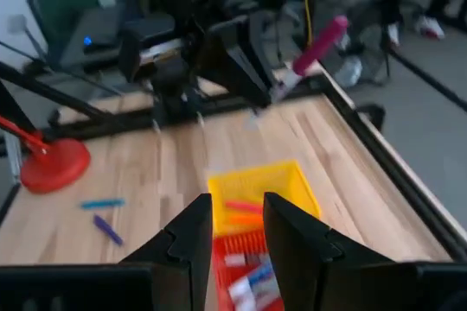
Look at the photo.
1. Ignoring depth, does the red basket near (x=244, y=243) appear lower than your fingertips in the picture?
Yes
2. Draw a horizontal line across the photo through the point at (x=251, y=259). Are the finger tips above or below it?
Above
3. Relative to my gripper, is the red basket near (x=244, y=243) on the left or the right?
Right
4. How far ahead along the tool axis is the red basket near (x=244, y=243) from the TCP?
Approx. 234 millimeters
